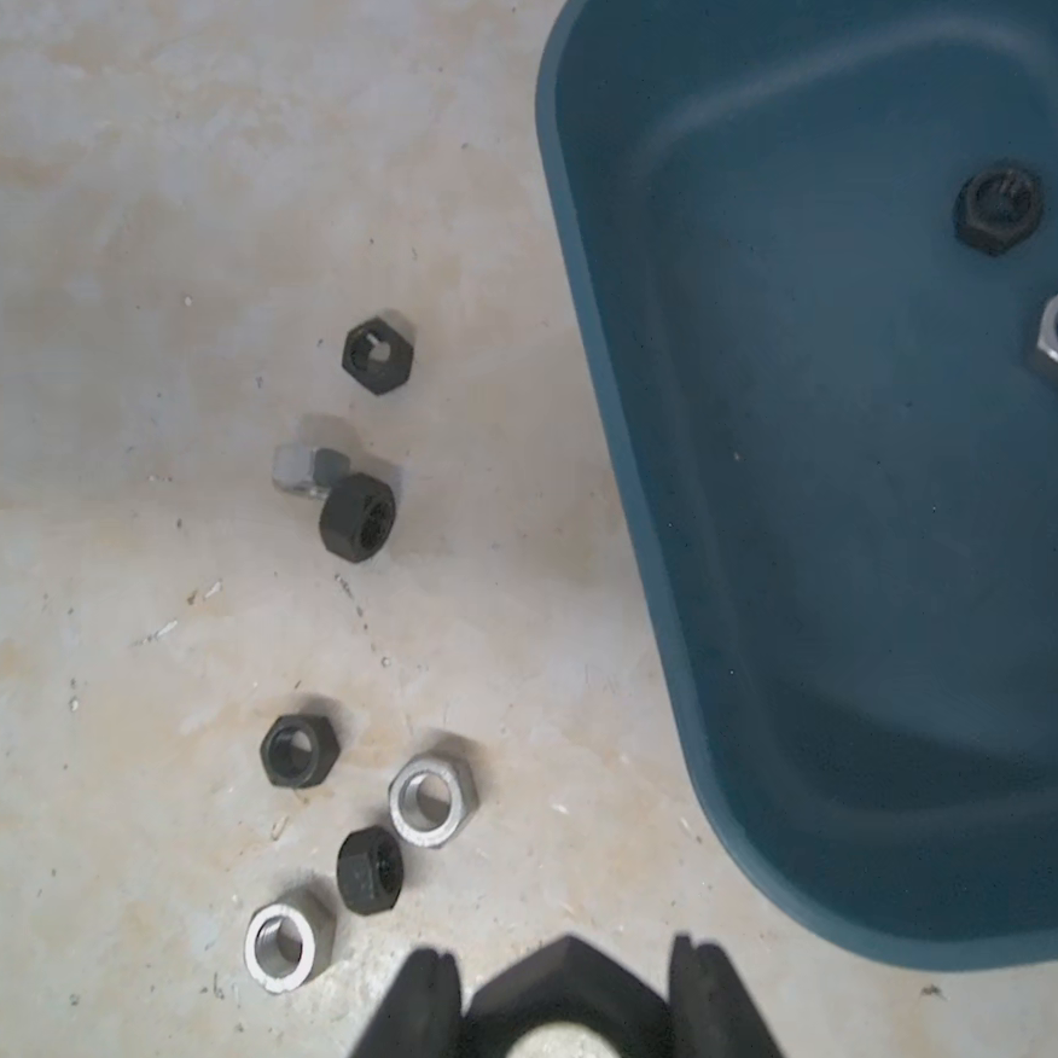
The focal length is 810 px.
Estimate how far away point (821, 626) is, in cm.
23.3
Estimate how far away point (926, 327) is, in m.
0.239
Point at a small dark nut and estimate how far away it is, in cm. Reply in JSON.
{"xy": [361, 509], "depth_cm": 24.9}
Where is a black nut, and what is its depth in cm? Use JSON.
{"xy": [370, 866], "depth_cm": 23.4}
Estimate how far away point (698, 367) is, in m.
0.252
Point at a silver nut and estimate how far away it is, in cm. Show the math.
Pixel: (289, 931)
Edge pixels: (246, 966), (332, 918)
Size in pixels = sqrt((332 - 246)^2 + (966 - 918)^2) = 98 px
Real size ≈ 2.8 cm
Distance = focal length * real size / size in pixels = 810 * 2.8 / 98 = 23.1 cm
